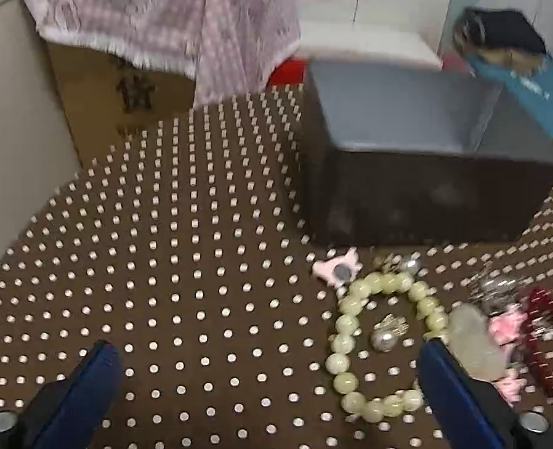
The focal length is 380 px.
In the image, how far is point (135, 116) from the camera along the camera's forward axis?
34.63 inches

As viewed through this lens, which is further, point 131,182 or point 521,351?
point 131,182

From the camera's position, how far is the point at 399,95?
23.8cm

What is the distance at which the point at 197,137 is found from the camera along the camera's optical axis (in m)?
0.27

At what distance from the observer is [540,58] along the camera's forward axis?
110.7 centimetres

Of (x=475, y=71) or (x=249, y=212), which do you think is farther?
(x=475, y=71)

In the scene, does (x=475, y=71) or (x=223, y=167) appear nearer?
(x=223, y=167)

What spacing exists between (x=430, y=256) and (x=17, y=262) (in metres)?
0.24

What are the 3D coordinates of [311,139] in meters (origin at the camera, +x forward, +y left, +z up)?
(0.203, -0.019, 0.046)

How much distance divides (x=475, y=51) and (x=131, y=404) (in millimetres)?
1472

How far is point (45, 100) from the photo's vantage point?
783mm

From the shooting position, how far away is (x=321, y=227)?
0.650 feet

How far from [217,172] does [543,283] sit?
0.22 metres

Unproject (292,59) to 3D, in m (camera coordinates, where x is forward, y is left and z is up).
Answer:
(1.174, -0.054, 0.544)

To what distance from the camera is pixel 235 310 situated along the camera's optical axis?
0.589 feet

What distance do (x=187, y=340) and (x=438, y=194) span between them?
141mm

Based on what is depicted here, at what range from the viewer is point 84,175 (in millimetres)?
240

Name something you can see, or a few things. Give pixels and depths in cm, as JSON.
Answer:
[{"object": "open dark rectangular metal box", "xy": [419, 170], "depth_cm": 16.6}]
